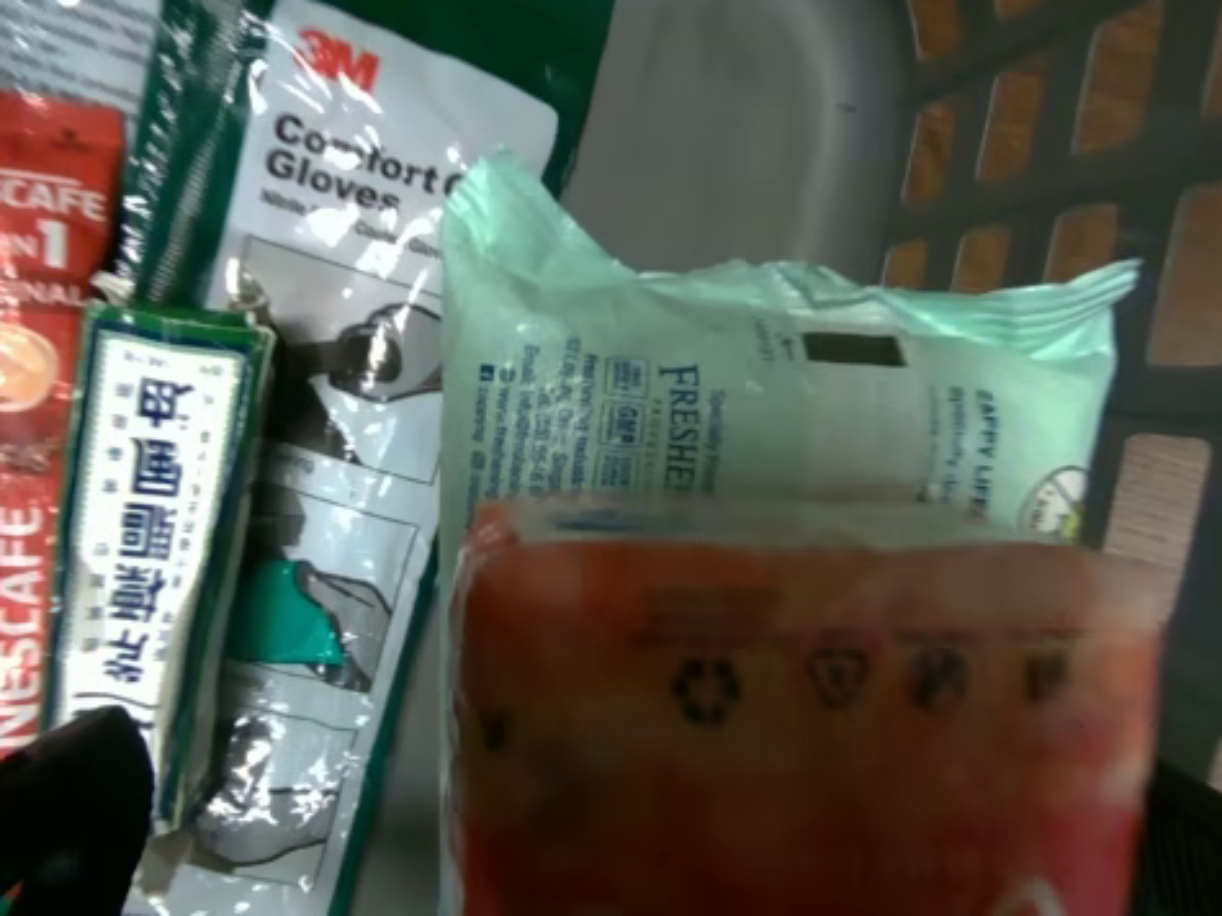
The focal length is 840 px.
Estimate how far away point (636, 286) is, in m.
0.091
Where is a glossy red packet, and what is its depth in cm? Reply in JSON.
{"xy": [11, 153], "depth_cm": 15.1}
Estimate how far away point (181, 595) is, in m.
0.146
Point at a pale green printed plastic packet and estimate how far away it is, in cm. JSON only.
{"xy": [726, 379], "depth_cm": 8.5}
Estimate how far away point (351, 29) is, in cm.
16.6
